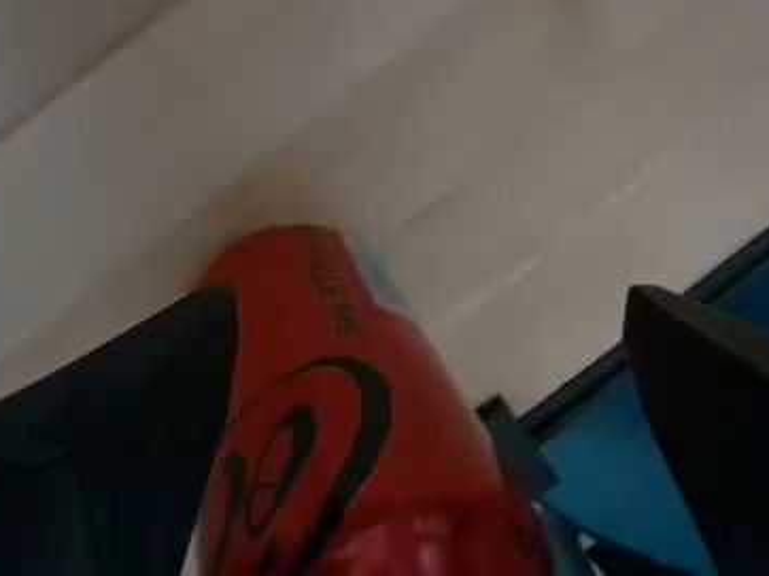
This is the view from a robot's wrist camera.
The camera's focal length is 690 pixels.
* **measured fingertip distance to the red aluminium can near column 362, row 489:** 34 millimeters
